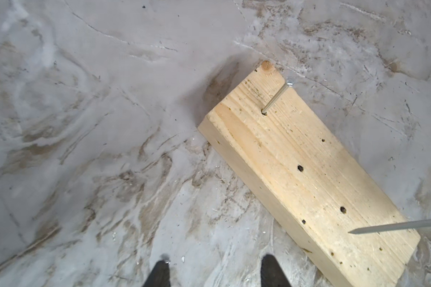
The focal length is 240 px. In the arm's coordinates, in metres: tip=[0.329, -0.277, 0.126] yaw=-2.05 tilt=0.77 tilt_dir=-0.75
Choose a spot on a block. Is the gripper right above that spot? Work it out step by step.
Block: pixel (314, 195)
Going straight down, the gripper lands at: (173, 238)
Gap right in the image: about 0.108 m
Gap up in the image: about 0.031 m
Image right, in the arm's axes = (cos(yaw), sin(yaw)) = (cos(-2.05), sin(-2.05)) = (-0.461, -0.887)
Image up, in the arm's axes = (-sin(yaw), cos(yaw)) = (0.887, -0.461)
Move = gap right * image right + gap up * image up = 0.108 * (-0.461, -0.887) + 0.031 * (0.887, -0.461) = (-0.022, -0.110) m
Goal = tip + move = (0.329, -0.277) + (-0.022, -0.110) = (0.307, -0.387) m
Distance to move = sqrt((-0.022)^2 + (-0.110)^2) = 0.112 m
Lined up (within 0.02 m)? 0.112 >= 0.02, so no
